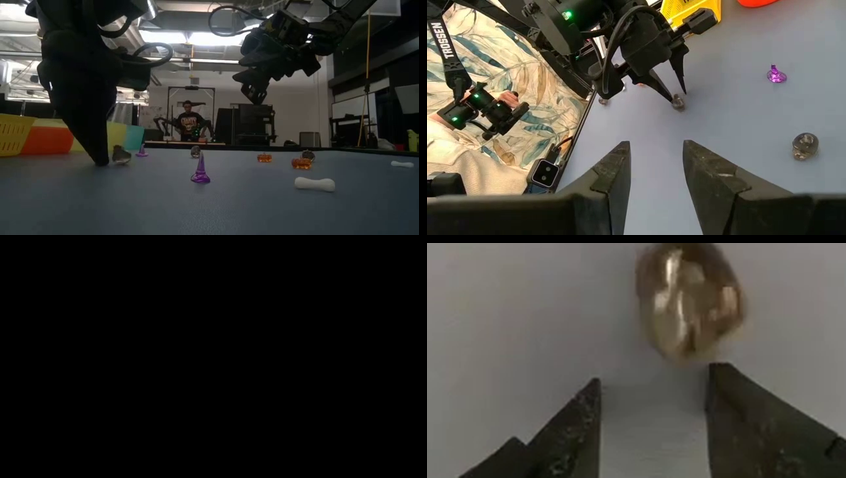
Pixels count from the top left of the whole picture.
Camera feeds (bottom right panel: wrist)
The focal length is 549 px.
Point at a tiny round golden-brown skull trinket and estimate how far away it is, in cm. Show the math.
Location: (689, 296)
Endpoints: (640, 317), (732, 271)
Size in the image = sqrt((732 - 640)**2 + (317 - 271)**2) = 103 px
True size ~ 1.8 cm
Distance from the camera = focal length * true size / size in the image = 549 * 1.8 / 103 = 9.6 cm
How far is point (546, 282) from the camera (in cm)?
10.3
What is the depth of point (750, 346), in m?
0.10
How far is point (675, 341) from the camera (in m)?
0.10
